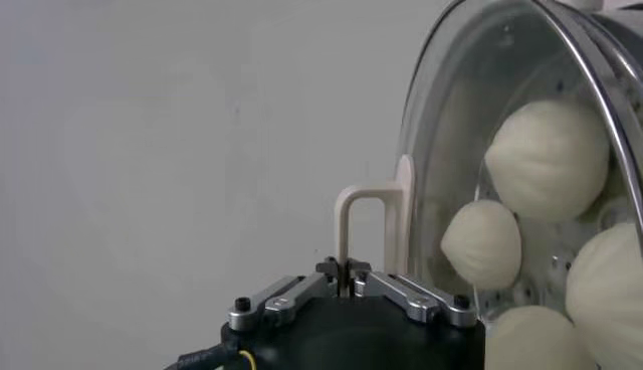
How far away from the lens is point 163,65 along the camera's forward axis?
528 mm

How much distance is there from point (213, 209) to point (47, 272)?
315 millimetres

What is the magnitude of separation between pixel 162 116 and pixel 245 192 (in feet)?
0.604

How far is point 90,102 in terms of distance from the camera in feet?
1.764

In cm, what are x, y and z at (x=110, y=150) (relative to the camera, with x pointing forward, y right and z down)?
(54.4, -35.7, -6.3)

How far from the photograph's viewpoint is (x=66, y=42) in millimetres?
528

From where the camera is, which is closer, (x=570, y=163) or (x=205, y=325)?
(x=570, y=163)

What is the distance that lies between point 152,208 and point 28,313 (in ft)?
0.958

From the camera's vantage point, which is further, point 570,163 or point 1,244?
point 1,244

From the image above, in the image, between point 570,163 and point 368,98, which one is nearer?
point 570,163

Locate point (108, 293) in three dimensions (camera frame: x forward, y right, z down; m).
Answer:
(0.570, -0.378, 0.182)

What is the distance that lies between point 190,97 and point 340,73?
0.802 ft

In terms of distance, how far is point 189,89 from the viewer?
53.1 centimetres

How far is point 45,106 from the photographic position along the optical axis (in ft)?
1.769

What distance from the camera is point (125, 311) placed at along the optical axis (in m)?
0.573

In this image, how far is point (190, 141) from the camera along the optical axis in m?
0.540

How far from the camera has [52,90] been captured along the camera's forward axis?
1.760 ft

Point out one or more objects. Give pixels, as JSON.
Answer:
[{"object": "handle", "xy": [343, 226]}]
